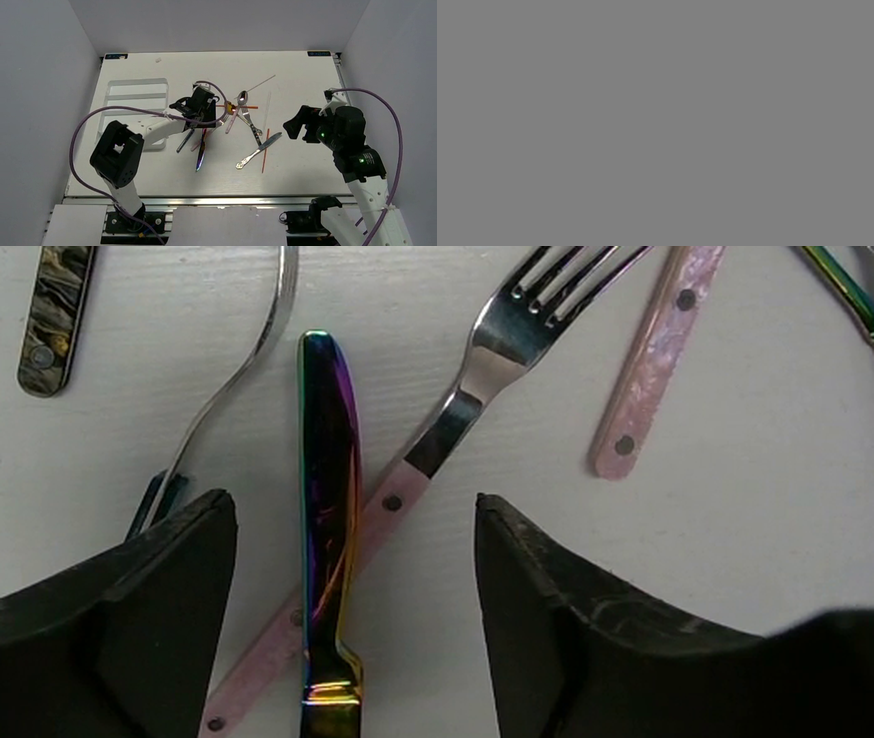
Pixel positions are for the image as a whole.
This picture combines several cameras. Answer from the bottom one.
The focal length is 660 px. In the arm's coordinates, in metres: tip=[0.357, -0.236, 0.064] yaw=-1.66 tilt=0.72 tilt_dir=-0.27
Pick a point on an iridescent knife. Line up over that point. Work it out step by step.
Iridescent knife: at (325, 460)
Going straight down, the gripper lands at: (339, 470)
Gap right in the picture ≈ -0.003 m
Gap up in the picture ≈ 0.004 m
Picture right, in the arm's axes = (cos(yaw), sin(yaw)) = (cos(-1.66), sin(-1.66)) = (-0.089, -0.996)
Picture up, in the arm's axes = (-sin(yaw), cos(yaw)) = (0.996, -0.089)
Move = gap right × picture right + gap up × picture up = -0.003 × (-0.089, -0.996) + 0.004 × (0.996, -0.089) = (0.004, 0.003) m
Goal = tip + move = (0.357, -0.236) + (0.004, 0.003) = (0.361, -0.233) m
Length of the move = √(0.004² + 0.003²) = 0.005 m
Lined up already (within 0.02 m)? 0.005 < 0.02, so yes
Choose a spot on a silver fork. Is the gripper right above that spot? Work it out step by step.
Silver fork: at (274, 317)
Going straight down, the gripper lands at: (339, 470)
Gap right in the picture ≈ -0.017 m
Gap up in the picture ≈ 0.043 m
Picture right, in the arm's axes = (cos(yaw), sin(yaw)) = (cos(-1.66), sin(-1.66)) = (-0.089, -0.996)
Picture up, in the arm's axes = (-sin(yaw), cos(yaw)) = (0.996, -0.089)
Move = gap right × picture right + gap up × picture up = -0.017 × (-0.089, -0.996) + 0.043 × (0.996, -0.089) = (0.044, 0.013) m
Goal = tip + move = (0.357, -0.236) + (0.044, 0.013) = (0.401, -0.223) m
Length of the move = √(0.044² + 0.013²) = 0.046 m
Lined up (within 0.02 m)? 0.046 ≥ 0.02, so no
